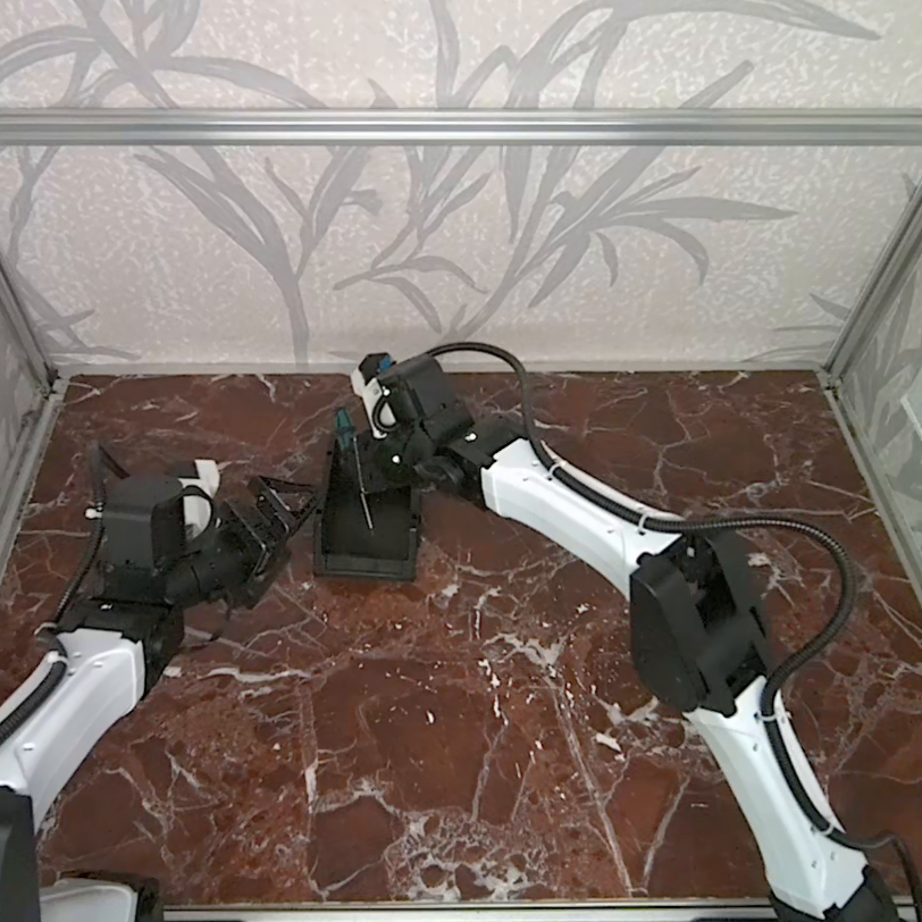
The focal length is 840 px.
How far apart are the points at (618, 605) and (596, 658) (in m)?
0.077
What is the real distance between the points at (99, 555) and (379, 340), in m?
0.627
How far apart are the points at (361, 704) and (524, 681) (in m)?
0.182
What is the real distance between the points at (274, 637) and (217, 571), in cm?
24.6
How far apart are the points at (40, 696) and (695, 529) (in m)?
0.467
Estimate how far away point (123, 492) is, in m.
0.682
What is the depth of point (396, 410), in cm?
82.0
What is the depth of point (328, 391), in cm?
121.5
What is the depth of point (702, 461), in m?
1.135
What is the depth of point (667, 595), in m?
0.590
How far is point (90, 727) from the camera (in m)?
0.553
